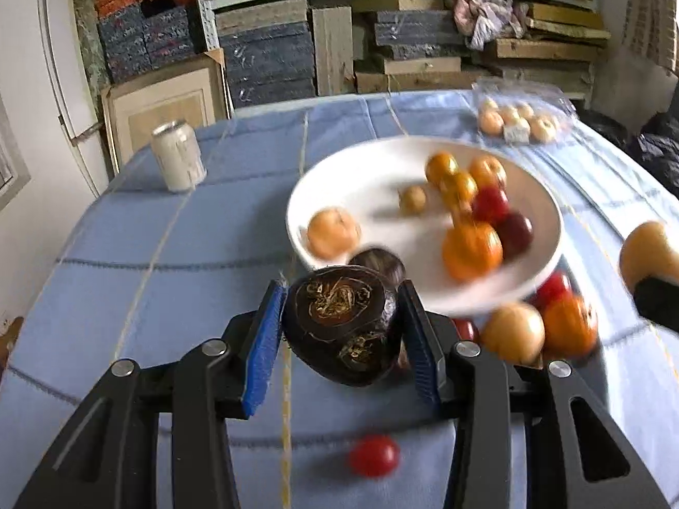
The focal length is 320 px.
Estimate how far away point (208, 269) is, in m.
0.285
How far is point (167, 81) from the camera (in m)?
1.131
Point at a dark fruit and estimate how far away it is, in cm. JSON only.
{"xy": [339, 320], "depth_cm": 10.1}
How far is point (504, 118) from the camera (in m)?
0.456
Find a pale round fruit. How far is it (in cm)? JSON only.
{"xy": [333, 234], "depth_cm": 25.4}
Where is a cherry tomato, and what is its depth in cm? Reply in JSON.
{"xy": [373, 458], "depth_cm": 13.0}
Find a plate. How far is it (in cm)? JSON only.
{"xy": [362, 178], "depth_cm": 36.1}
